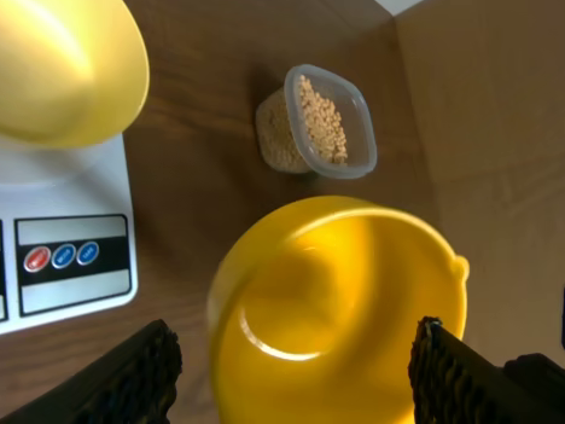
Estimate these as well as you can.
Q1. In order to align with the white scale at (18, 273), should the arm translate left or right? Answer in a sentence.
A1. The answer is left.

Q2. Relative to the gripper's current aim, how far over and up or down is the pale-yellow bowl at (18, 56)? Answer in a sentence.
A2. Correction is 15.9 centimeters to the left and 5.2 centimeters up.

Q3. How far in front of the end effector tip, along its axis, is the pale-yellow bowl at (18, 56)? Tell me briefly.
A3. 16.4 centimeters from the fingertips.

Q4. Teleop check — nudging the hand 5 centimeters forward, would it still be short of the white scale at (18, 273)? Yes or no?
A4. Yes

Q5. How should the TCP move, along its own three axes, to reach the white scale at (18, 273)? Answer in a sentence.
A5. Using the gripper's own axes, the move from the fingertips to the white scale at (18, 273) is 15.7 centimeters to the left, 5.7 centimeters down and 10.8 centimeters forward.

